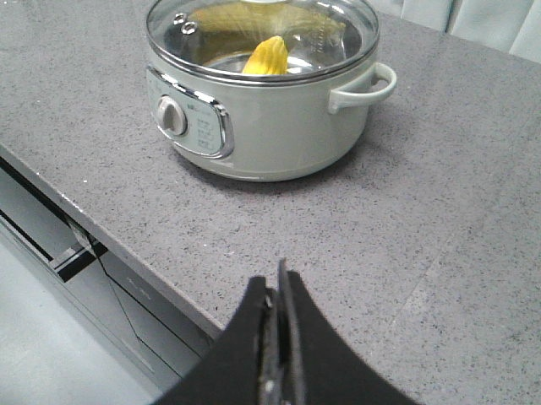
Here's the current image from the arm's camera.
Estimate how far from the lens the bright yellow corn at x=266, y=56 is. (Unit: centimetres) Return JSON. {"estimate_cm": 48.0}
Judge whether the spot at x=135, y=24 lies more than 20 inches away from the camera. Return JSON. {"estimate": true}
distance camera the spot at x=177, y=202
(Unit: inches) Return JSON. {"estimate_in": 17.2}
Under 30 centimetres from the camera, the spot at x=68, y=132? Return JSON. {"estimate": false}
